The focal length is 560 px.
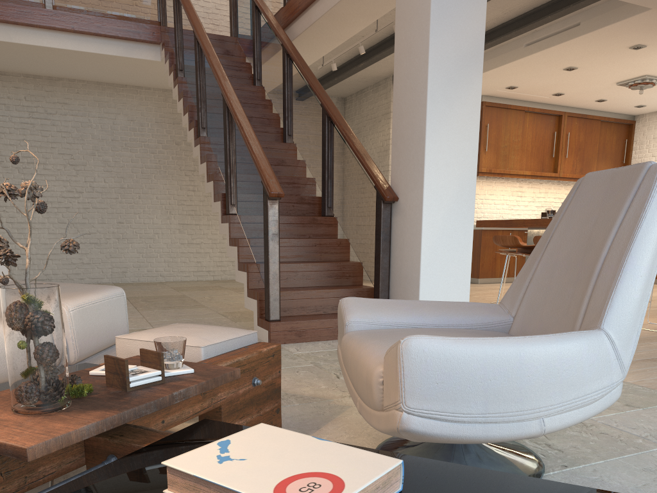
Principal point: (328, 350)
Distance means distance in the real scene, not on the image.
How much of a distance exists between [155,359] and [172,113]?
318 inches

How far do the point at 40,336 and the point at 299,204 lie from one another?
165 inches

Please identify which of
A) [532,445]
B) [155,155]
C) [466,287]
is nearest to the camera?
[532,445]

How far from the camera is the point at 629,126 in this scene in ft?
32.1

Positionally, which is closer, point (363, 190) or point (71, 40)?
point (363, 190)

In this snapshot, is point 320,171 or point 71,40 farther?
point 71,40

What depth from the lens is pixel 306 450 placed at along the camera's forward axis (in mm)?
998

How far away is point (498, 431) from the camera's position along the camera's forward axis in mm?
1413

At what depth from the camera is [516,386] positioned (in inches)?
55.7

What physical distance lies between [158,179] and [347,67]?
3.25 m

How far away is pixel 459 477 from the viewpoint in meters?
1.02

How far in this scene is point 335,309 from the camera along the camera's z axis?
439cm

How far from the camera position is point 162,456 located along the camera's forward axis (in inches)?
43.6

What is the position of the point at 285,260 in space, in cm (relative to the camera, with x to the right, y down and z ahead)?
(-36, -75, 466)

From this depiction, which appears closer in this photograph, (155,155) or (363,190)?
(363,190)

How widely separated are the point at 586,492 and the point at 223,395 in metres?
1.19

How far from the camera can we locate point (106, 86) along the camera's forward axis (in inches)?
316

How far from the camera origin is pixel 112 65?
282 inches

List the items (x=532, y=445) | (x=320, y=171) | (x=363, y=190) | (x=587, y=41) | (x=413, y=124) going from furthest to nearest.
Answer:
(x=587, y=41) → (x=320, y=171) → (x=363, y=190) → (x=413, y=124) → (x=532, y=445)

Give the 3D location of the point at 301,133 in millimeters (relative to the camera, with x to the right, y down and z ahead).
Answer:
(-270, -2144, 5531)

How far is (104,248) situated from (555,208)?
7.62 m

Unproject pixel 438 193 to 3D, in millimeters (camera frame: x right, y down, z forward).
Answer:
(764, -1091, 3883)

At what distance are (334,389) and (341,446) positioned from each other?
182cm
